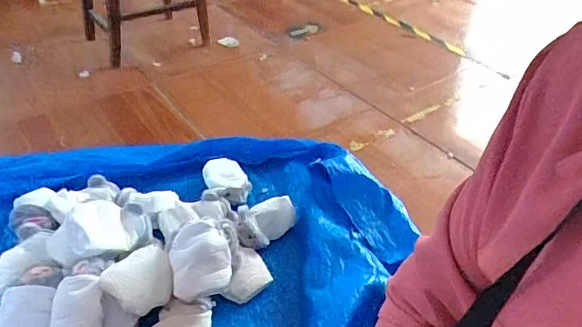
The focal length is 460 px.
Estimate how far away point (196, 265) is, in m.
0.900
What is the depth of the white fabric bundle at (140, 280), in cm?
93.2
